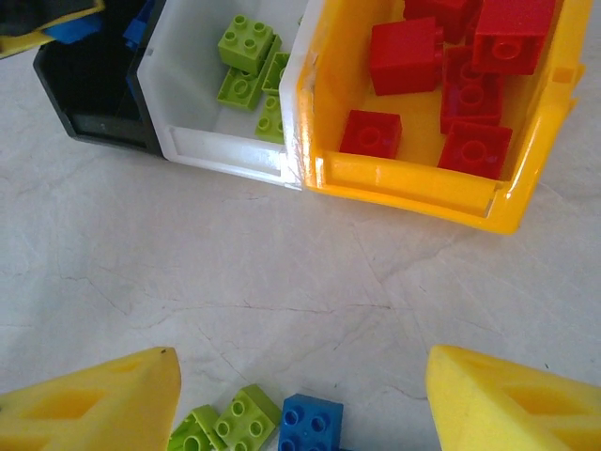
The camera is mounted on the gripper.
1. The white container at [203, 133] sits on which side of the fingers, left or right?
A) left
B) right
A
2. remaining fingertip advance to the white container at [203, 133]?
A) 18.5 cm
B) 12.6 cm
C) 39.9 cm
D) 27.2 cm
A
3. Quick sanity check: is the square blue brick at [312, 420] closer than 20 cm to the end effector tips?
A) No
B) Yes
B
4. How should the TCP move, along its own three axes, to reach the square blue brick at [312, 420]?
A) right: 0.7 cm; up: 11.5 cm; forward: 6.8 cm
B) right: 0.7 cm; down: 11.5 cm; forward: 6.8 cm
B
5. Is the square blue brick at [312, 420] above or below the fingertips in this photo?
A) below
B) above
A
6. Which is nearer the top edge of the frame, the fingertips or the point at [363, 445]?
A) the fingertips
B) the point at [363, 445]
A
